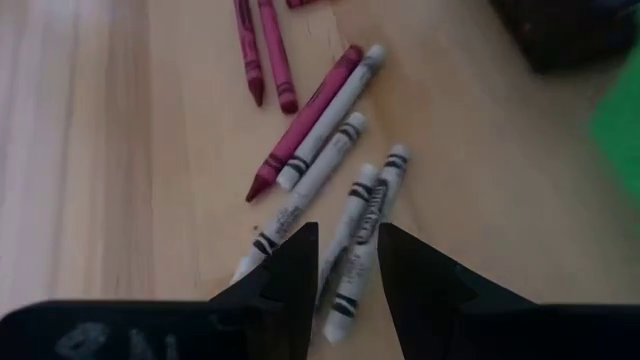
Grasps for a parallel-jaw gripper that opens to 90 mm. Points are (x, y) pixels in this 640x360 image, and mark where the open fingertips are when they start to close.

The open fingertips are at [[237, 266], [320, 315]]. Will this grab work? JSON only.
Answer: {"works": false, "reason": "misses"}

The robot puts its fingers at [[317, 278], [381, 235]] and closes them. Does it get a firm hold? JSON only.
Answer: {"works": false, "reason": "slips"}

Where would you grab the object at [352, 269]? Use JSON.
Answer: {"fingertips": [[313, 216], [405, 250]]}

